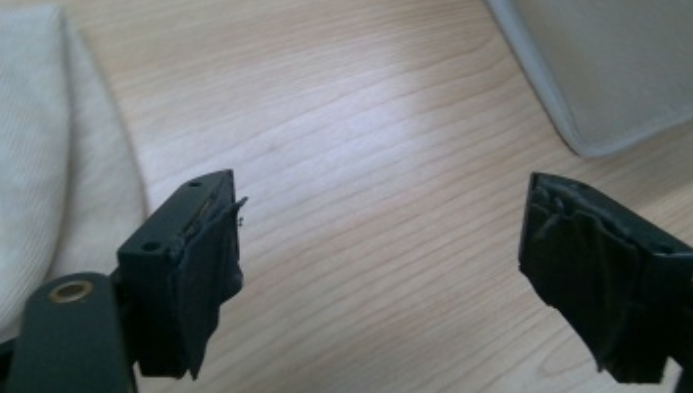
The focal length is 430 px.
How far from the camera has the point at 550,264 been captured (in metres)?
0.092

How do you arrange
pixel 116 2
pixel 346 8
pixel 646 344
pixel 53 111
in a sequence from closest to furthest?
pixel 646 344, pixel 53 111, pixel 116 2, pixel 346 8

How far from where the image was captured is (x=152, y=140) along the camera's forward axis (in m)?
0.146

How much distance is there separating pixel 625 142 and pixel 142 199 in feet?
0.588

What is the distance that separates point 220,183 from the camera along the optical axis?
92mm

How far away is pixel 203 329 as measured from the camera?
7.9cm

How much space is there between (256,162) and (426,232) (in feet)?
0.225

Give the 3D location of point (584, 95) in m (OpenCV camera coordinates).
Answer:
(0.093, -0.040, 0.168)

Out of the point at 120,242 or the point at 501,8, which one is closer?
the point at 120,242

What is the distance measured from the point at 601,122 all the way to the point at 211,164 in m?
0.149

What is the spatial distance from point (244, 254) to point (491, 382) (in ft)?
0.328

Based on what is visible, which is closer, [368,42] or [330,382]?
[330,382]

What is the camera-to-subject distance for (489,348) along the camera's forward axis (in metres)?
0.158

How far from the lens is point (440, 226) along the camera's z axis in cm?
16.4

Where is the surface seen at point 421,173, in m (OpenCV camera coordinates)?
(0.029, -0.009, 0.166)

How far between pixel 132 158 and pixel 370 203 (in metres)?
0.085

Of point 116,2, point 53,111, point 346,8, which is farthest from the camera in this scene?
point 346,8

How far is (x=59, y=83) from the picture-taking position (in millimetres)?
132

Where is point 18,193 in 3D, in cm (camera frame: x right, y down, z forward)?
(-9.2, -0.1, 11.6)

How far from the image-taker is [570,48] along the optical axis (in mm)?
165

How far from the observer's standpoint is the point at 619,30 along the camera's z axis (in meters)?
0.144

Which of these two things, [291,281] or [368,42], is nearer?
[291,281]

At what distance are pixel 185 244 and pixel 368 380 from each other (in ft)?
0.324
